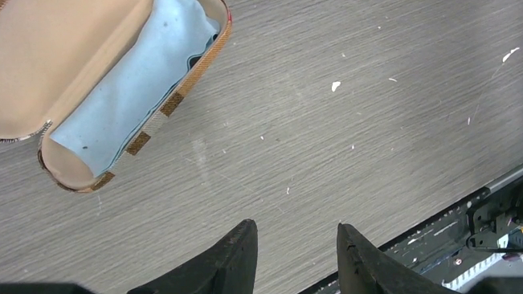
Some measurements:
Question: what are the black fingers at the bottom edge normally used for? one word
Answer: gripping

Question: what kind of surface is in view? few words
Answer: worn grey wood-grain tabletop

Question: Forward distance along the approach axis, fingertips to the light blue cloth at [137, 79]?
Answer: About 0.117 meters

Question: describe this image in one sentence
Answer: A folded light blue cloth sits in an open tan case with checked trim on a scuffed grey wood-look surface, with black gripper fingers at the bottom edge.

